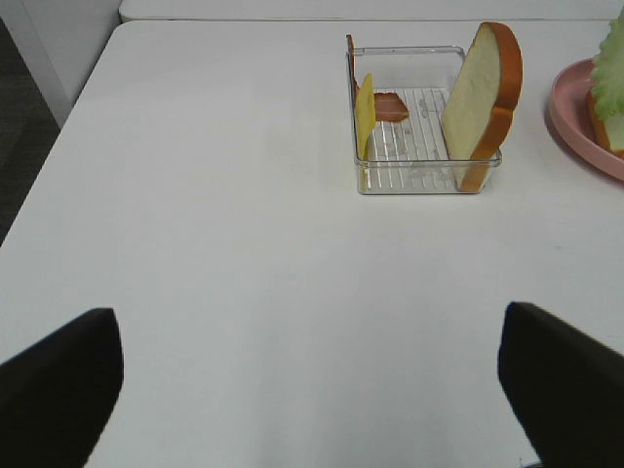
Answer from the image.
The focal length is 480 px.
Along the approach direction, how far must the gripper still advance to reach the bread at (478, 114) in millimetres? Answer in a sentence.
Projected onto the approach axis, the distance from the fingertips to the bread at (478, 114) comes to 337mm.
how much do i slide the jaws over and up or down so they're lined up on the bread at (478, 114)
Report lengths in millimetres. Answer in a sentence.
To line the gripper up with the bread at (478, 114), it should move 157mm to the right and 0mm up.
